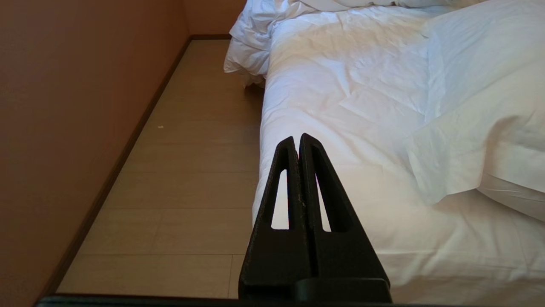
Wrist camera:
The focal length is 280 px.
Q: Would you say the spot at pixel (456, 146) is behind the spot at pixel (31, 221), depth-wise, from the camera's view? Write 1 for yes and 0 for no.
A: 0
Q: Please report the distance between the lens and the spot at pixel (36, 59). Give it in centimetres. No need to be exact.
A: 87
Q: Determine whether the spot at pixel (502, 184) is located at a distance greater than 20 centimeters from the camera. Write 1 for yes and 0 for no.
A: 1
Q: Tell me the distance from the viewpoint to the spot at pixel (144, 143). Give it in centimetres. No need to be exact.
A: 143
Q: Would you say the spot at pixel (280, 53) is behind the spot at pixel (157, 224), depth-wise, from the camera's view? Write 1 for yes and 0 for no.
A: 0
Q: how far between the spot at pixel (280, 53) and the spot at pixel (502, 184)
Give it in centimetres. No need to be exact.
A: 67
